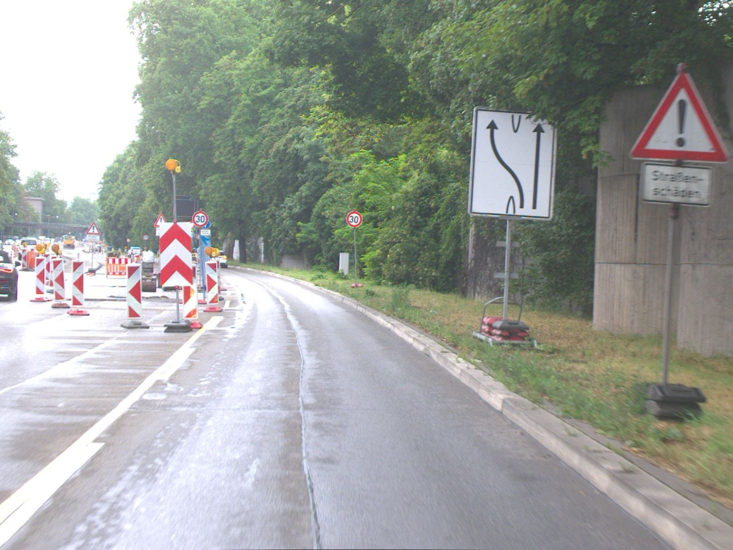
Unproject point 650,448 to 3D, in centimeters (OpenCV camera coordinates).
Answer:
(198, 120, 1098)

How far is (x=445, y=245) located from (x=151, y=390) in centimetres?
4465

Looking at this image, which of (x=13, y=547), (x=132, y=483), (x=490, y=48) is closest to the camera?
(x=13, y=547)

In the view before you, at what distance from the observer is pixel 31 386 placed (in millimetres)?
16928

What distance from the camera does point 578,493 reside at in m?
10.1

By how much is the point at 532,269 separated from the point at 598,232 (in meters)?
4.67

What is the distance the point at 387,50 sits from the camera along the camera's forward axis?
47.5m

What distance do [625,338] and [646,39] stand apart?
15.0ft

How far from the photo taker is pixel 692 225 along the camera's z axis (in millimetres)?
25789

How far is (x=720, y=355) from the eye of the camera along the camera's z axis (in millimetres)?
22400

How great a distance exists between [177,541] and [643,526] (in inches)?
104

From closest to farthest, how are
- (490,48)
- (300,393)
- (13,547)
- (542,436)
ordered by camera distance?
(13,547), (542,436), (300,393), (490,48)

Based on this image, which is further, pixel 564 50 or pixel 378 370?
pixel 564 50

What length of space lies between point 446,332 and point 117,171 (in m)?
6.93

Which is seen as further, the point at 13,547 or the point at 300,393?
the point at 300,393

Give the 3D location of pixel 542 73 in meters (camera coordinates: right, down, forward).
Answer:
(2.49, -2.84, 22.26)

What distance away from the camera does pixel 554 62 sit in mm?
22155

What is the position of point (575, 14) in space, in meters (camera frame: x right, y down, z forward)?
(2.86, -3.55, 21.56)

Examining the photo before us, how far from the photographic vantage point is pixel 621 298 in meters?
27.2

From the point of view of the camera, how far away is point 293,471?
1083 centimetres

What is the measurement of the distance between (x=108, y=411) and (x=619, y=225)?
14.7 meters

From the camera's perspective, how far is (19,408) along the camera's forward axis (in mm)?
14814

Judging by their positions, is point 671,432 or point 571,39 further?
point 571,39
